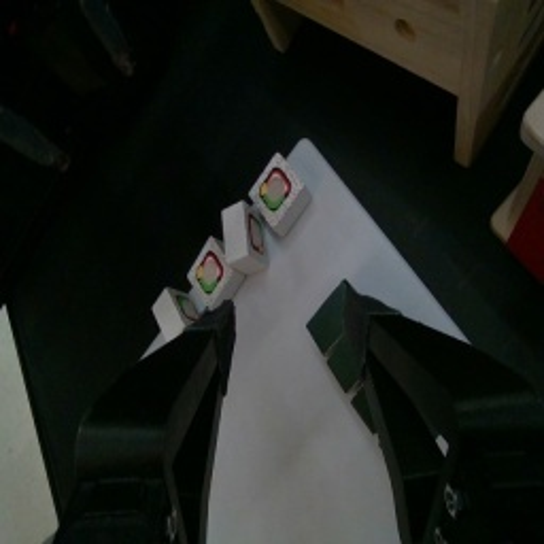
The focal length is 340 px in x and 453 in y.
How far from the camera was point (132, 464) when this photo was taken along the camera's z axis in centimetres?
7.0

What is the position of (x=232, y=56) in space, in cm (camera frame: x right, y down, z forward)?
(-4.5, -17.8, 36.8)

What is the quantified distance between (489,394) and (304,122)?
0.27 metres

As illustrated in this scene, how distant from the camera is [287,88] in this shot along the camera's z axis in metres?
0.33

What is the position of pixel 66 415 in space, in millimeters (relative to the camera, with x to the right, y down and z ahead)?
(-243, 128, 389)

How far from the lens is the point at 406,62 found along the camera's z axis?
0.21 metres

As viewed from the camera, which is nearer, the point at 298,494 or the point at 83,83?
the point at 298,494

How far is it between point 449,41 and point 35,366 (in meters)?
0.51

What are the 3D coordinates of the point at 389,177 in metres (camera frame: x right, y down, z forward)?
(0.095, -0.057, 0.270)

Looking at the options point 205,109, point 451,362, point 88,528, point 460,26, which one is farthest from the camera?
point 205,109

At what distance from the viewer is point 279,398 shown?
278 millimetres

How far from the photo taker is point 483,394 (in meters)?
0.07

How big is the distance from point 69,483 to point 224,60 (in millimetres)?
395

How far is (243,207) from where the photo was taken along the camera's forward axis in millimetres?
277

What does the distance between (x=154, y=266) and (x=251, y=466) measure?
19.2 centimetres

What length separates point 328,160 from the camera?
0.30 metres

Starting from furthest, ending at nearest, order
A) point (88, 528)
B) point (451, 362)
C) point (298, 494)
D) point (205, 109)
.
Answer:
1. point (205, 109)
2. point (298, 494)
3. point (451, 362)
4. point (88, 528)

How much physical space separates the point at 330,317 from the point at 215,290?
4.34 inches

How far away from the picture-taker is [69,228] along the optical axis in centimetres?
45.0

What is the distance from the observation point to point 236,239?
10.78 inches

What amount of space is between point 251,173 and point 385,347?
0.817ft

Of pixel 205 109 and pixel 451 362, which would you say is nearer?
pixel 451 362

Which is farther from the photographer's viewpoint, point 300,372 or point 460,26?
point 300,372
